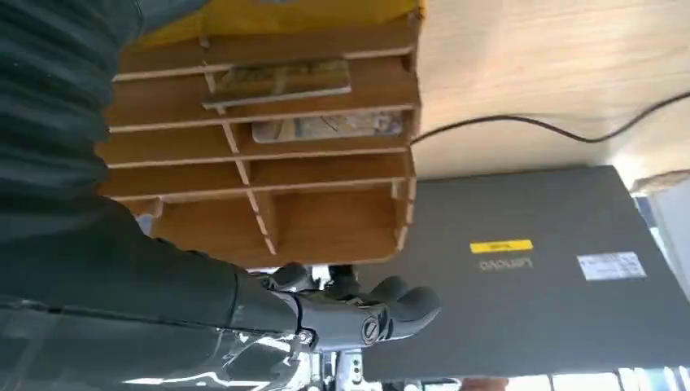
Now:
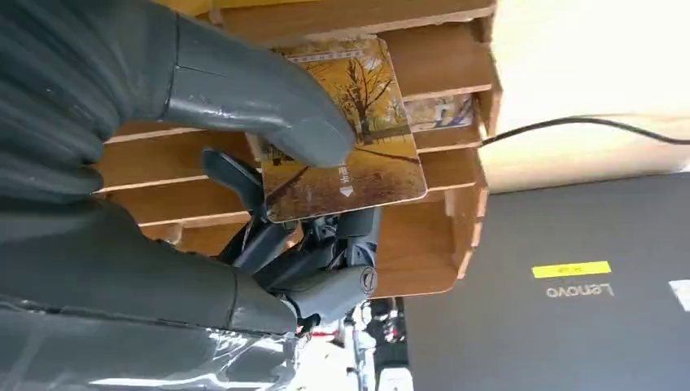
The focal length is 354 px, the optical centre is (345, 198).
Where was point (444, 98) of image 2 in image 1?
[381, 111]
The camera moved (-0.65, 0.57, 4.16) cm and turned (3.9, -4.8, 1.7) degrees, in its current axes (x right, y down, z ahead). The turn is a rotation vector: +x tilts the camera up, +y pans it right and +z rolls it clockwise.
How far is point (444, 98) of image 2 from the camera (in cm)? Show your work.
Same point in image 1: (381, 111)
Lens distortion: small
Without the rotation = (381, 111) rotated by (-3.9, 4.8, -1.7) degrees = (408, 134)
Disparity in x = 408 - 444 = -36 px
Pixels from centre = 408 - 345 = 63 px
Depth = (focal length * move right - pixels from centre * move ahead) / disparity = (354 * (-0.65) - 63 * 4.16) / (-36) = (-230.1 - 262.08) / (-36) = -492.18 / (-36) = 13.7 cm
